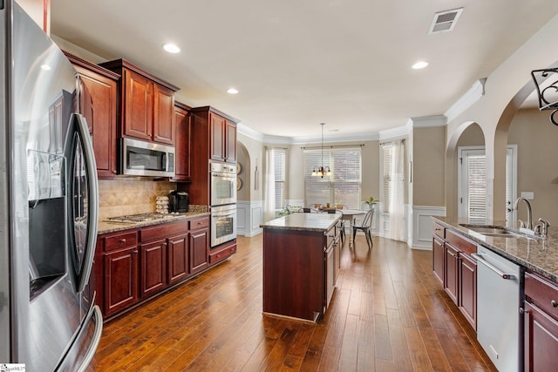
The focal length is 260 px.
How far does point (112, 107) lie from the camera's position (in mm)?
2758

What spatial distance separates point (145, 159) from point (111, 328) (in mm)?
1749

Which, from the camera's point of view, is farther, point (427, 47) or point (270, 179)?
point (270, 179)

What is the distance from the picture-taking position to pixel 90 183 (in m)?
1.03

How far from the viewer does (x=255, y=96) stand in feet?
14.0

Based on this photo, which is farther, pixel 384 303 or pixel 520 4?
pixel 384 303

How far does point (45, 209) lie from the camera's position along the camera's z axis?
2.56ft

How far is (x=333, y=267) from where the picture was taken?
10.2ft

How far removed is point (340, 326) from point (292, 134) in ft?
18.6

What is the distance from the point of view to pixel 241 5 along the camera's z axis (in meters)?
2.07

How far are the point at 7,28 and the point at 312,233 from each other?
2402 millimetres

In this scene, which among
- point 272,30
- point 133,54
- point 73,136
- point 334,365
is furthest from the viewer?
point 133,54

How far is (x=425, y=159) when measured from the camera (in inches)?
216

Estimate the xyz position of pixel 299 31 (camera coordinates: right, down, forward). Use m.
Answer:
(0.19, -1.41, 2.42)

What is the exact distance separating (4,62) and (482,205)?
6612 mm

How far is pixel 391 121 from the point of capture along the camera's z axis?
5895 mm

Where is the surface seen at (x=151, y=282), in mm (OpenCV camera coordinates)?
(-1428, 1082, 2959)

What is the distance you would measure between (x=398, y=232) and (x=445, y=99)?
10.6 feet

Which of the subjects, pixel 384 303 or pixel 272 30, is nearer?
pixel 272 30

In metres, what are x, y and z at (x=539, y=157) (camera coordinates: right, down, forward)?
(4.75, -0.53, 4.83)

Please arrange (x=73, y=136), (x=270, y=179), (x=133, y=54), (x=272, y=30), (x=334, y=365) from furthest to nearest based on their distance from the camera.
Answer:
(x=270, y=179) > (x=133, y=54) > (x=272, y=30) > (x=334, y=365) > (x=73, y=136)

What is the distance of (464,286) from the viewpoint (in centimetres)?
250

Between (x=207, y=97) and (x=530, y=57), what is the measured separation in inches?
158
